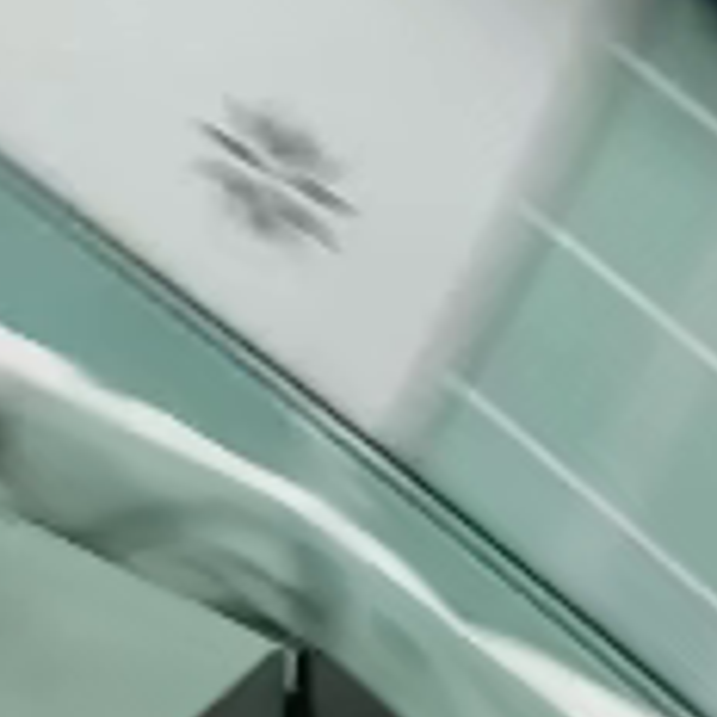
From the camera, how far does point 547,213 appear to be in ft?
1.37

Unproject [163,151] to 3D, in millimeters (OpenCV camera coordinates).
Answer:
(-58, -61, 420)

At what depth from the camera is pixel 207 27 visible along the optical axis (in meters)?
0.42

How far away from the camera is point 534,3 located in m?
0.42

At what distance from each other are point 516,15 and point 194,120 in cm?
9.9

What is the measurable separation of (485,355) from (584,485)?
0.154 feet

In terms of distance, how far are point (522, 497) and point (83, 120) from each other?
0.17 meters

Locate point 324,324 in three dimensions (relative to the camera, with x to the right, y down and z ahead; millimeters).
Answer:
(-10, -10, 415)

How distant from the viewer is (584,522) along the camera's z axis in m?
0.41

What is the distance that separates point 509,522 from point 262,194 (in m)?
0.12

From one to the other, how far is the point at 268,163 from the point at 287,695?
26.5 cm

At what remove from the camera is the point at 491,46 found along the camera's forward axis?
1.383ft

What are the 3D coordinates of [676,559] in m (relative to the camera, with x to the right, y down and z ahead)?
(0.091, 0.057, 0.408)

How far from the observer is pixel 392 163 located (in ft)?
1.38

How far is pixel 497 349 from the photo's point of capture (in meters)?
0.41

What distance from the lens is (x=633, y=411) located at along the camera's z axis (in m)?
0.41

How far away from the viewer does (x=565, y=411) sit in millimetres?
412

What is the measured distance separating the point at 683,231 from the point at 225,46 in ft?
0.47
